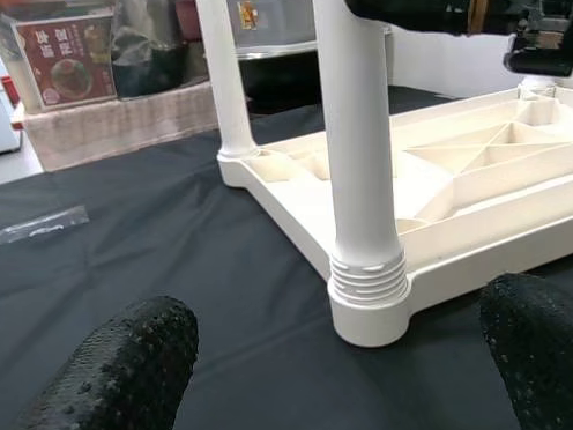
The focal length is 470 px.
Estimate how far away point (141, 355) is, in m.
0.075
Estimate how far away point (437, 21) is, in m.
0.204
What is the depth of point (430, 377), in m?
0.263
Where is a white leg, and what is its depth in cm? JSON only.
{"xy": [367, 284], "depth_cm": 26.9}
